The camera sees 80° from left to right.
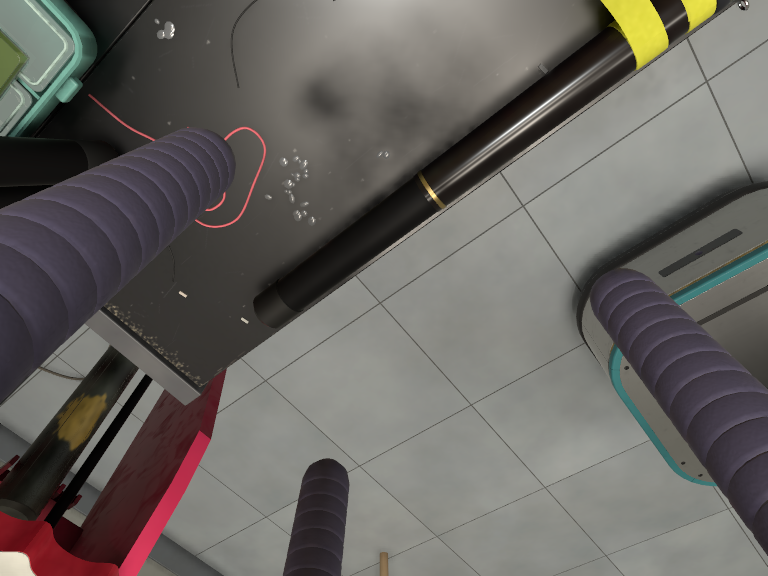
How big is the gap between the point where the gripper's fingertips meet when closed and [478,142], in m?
0.084

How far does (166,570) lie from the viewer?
146.9cm

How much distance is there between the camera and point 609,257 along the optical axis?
1011 mm

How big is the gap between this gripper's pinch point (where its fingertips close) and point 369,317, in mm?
969

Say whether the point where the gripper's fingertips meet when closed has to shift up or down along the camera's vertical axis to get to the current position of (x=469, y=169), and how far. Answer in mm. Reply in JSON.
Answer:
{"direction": "up", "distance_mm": 57}

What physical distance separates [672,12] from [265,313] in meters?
0.193

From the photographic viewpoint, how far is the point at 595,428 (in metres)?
1.234

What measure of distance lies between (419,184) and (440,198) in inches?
0.40

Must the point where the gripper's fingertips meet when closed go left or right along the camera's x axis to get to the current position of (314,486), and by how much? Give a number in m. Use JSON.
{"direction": "left", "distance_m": 0.023}

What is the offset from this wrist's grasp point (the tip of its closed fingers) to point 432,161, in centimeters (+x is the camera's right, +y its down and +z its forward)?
(2.0, -6.2, 4.9)

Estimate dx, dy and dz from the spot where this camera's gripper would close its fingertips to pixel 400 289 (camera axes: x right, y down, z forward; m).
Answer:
(0.038, -0.007, 0.929)

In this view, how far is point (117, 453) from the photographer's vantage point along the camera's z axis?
1.354 metres

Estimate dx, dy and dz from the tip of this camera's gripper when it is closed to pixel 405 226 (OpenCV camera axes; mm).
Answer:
(9, -36, 53)

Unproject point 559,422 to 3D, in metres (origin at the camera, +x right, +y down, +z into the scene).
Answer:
(0.468, 0.359, 1.230)

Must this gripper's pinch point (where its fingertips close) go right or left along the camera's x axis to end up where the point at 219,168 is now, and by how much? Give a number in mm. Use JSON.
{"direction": "left", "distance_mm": 36}

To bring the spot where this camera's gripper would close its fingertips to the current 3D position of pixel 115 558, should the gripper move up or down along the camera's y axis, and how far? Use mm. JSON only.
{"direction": "down", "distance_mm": 220}

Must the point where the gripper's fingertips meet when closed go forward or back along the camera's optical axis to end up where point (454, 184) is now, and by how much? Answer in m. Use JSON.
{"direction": "forward", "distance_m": 0.043}

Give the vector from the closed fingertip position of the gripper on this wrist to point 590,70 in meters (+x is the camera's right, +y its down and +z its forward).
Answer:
(0.073, -0.087, 0.022)

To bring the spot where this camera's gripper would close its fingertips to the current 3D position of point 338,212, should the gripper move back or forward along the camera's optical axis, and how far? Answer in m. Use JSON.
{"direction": "forward", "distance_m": 0.070}
